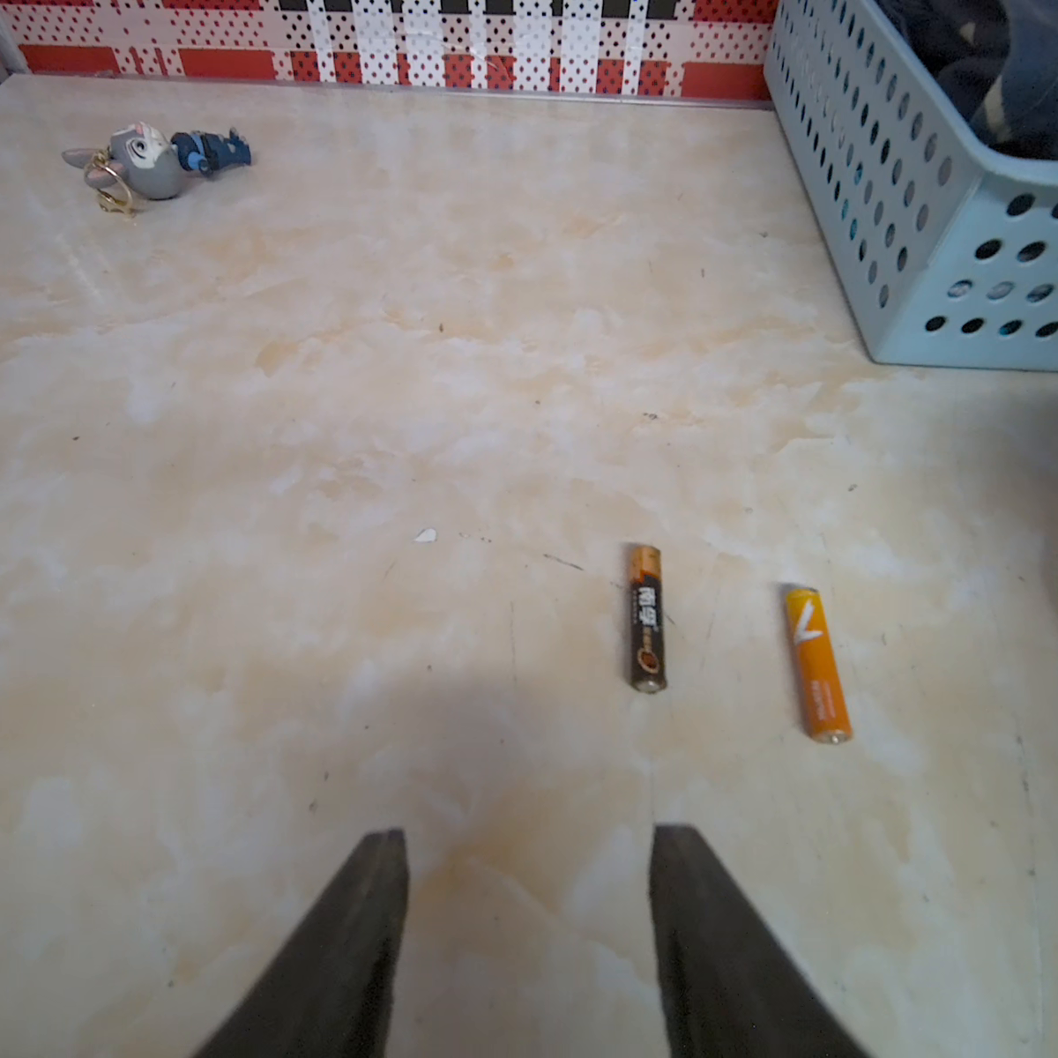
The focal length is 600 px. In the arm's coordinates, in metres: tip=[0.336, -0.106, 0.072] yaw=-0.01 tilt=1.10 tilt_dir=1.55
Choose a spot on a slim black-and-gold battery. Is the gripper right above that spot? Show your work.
Slim black-and-gold battery: pixel (649, 677)
Where the gripper would land: (520, 905)
Error right in the image ≈ 0.037 m
Error up in the image ≈ 0.052 m
Image right, in the arm's axes = (cos(yaw), sin(yaw)) = (cos(-0.01), sin(-0.01)) = (1.000, -0.010)
Image up, in the arm's axes = (-sin(yaw), cos(yaw)) = (0.010, 1.000)
Move = error right · image right + error up · image up = 0.037 · (1.000, -0.010) + 0.052 · (0.010, 1.000) = (0.038, 0.052) m
Goal = tip + move = (0.336, -0.106) + (0.038, 0.052) = (0.374, -0.054) m
Length of the move = √(0.038² + 0.052²) = 0.064 m
Lined up (within 0.02 m)? 0.064 ≥ 0.02, so no
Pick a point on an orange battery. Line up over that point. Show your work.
Orange battery: pixel (808, 626)
Where the gripper would land: (520, 905)
Error right in the image ≈ 0.087 m
Error up in the image ≈ 0.068 m
Image right, in the arm's axes = (cos(yaw), sin(yaw)) = (cos(-0.01), sin(-0.01)) = (1.000, -0.010)
Image up, in the arm's axes = (-sin(yaw), cos(yaw)) = (0.010, 1.000)
Move = error right · image right + error up · image up = 0.087 · (1.000, -0.010) + 0.068 · (0.010, 1.000) = (0.088, 0.067) m
Goal = tip + move = (0.336, -0.106) + (0.088, 0.067) = (0.424, -0.039) m
Length of the move = √(0.088² + 0.067²) = 0.111 m
Lined up before moving (within 0.02 m)? 0.111 ≥ 0.02, so no
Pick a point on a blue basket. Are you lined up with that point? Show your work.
Blue basket: pixel (978, 244)
Where the gripper would land: (520, 905)
Error right in the image ≈ 0.156 m
Error up in the image ≈ 0.178 m
Image right, in the arm's axes = (cos(yaw), sin(yaw)) = (cos(-0.01), sin(-0.01)) = (1.000, -0.010)
Image up, in the arm's axes = (-sin(yaw), cos(yaw)) = (0.010, 1.000)
Move = error right · image right + error up · image up = 0.156 · (1.000, -0.010) + 0.178 · (0.010, 1.000) = (0.158, 0.176) m
Goal = tip + move = (0.336, -0.106) + (0.158, 0.176) = (0.494, 0.070) m
Length of the move = √(0.158² + 0.176²) = 0.237 m
Lined up (within 0.02 m)? 0.237 ≥ 0.02, so no
